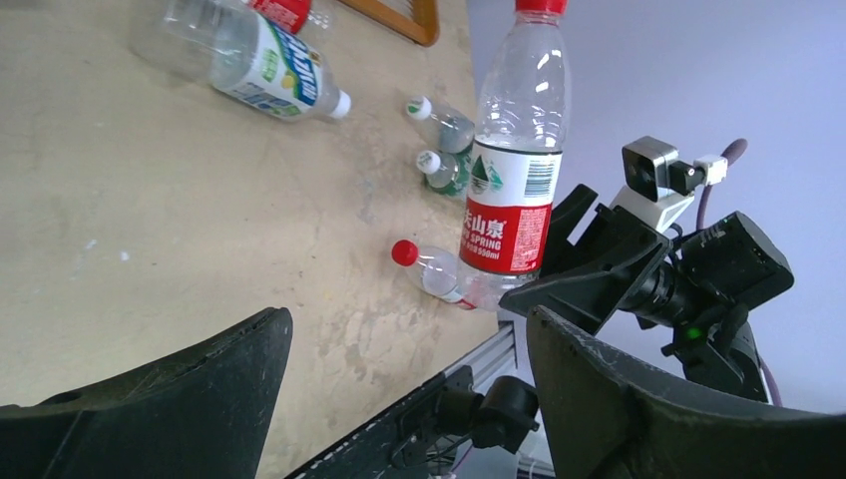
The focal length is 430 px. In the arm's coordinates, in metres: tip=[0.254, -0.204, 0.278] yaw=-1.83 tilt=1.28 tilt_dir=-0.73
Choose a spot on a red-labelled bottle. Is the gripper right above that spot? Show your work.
Red-labelled bottle: pixel (515, 170)
Spot straight below the gripper: (88, 315)
Error right in the picture ≈ 0.133 m
Error up in the picture ≈ 0.095 m
Picture right, in the arm's axes = (cos(yaw), sin(yaw)) = (cos(-1.83), sin(-1.83)) = (-0.256, -0.967)
Picture up, in the arm's axes = (-sin(yaw), cos(yaw)) = (0.967, -0.256)
Move = error right · picture right + error up · picture up = 0.133 · (-0.256, -0.967) + 0.095 · (0.967, -0.256) = (0.058, -0.153) m
New position = tip + move = (0.254, -0.204) + (0.058, -0.153) = (0.312, -0.357) m
Length of the move = √(0.058² + (-0.153)²) = 0.164 m
Lined up (within 0.02 m)? 0.164 ≥ 0.02, so no
